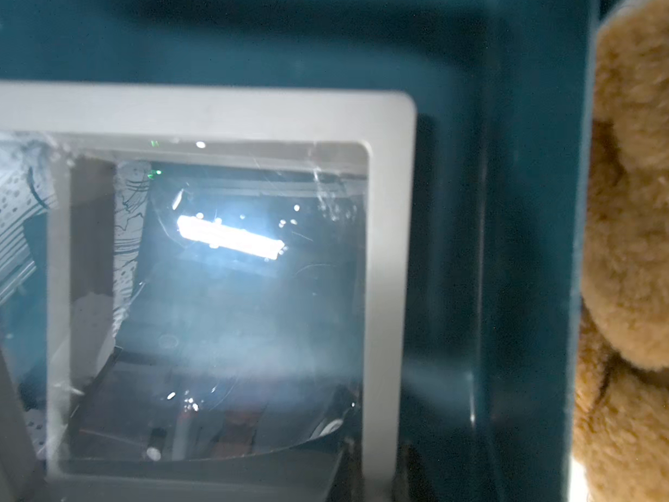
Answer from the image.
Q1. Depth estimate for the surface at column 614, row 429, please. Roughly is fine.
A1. 14 centimeters.

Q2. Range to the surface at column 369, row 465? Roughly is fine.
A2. 8 centimeters.

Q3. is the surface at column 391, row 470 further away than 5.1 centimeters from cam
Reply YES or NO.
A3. YES.

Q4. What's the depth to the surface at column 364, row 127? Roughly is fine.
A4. 7 centimeters.

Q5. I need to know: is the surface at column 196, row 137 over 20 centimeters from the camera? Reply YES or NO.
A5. NO.

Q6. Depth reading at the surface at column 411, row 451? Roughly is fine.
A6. 9 centimeters.

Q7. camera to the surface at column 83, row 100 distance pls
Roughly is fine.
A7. 8 centimeters.

